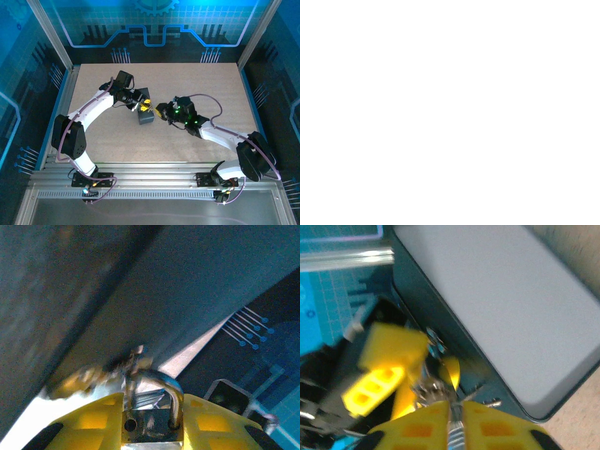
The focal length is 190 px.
- range to the spot at pixel (304, 328): 25.0 inches
- distance from camera to the blurred padlock at (427, 384): 4.2 inches
- the spot at pixel (384, 380) depth estimate: 4.5 inches
